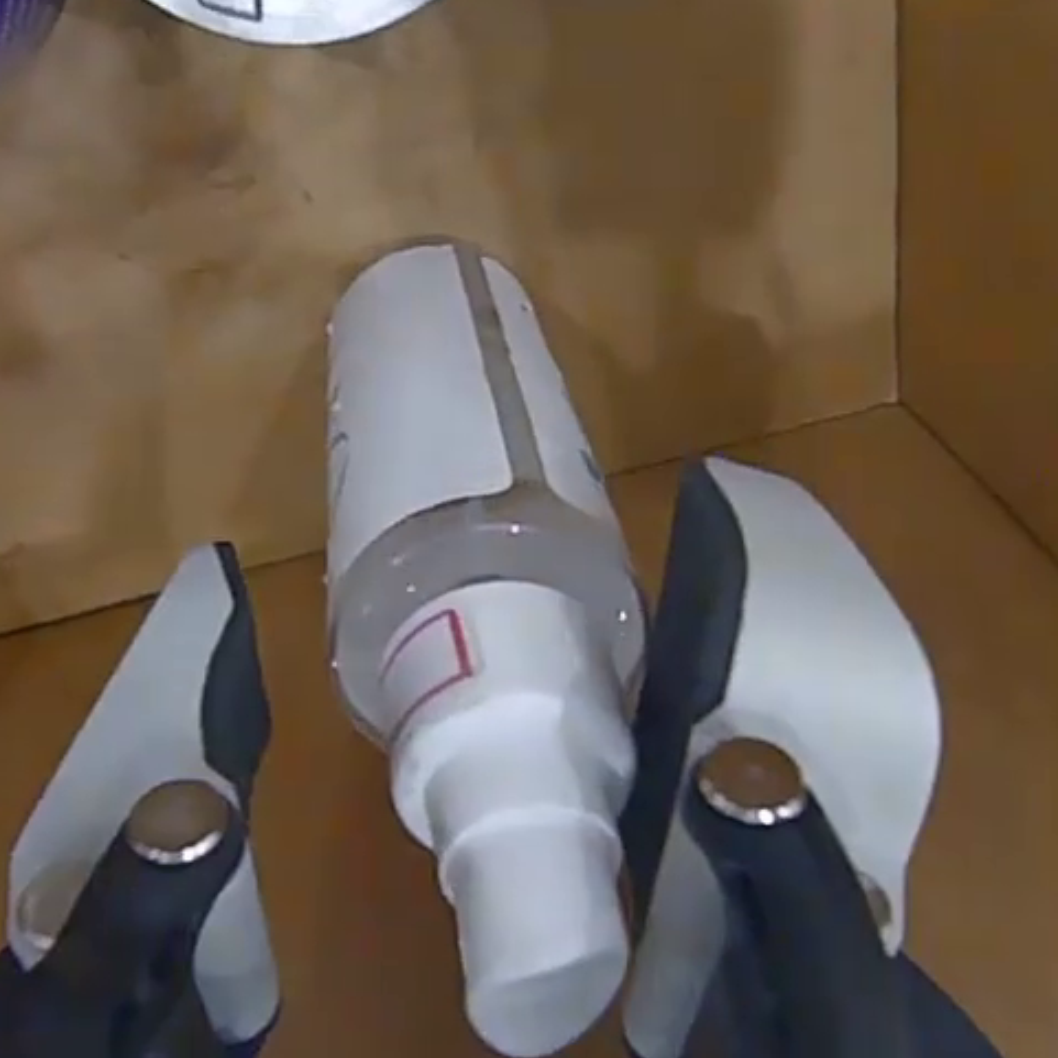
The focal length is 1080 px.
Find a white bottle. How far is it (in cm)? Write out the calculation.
Location: (487, 627)
Edges: (344, 695), (639, 597)
Apparent span = √((639 - 344)² + (695 - 597)²) = 311 px
Physical span ≈ 3.1 cm
Distance from the camera = focal length · physical span / apparent span = 1080 · 3.1 / 311 = 10.8 cm
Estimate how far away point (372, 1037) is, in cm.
14.5
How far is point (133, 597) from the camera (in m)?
0.235
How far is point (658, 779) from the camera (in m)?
0.096
